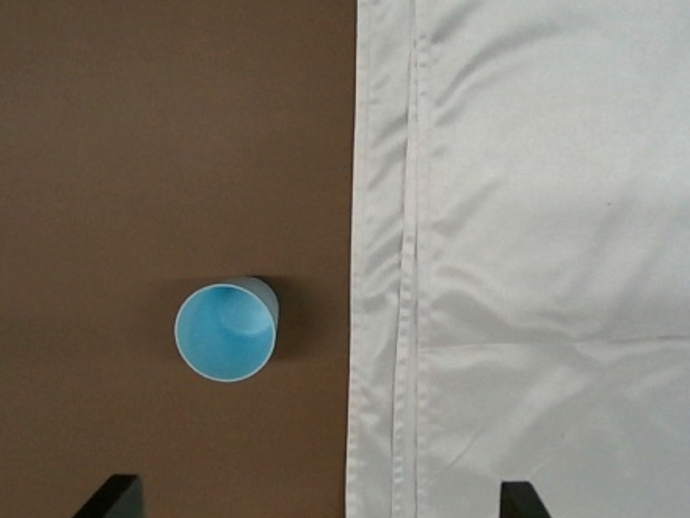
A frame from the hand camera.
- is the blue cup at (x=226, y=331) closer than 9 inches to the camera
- no
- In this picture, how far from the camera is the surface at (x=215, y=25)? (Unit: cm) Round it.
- It's roughly 50 centimetres from the lens.
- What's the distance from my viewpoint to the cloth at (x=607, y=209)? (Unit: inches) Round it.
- That's 20 inches.
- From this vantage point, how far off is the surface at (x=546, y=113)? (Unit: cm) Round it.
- Looks like 50 centimetres.
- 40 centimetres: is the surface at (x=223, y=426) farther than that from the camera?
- yes
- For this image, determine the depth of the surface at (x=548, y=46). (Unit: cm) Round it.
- About 49 centimetres from the camera.
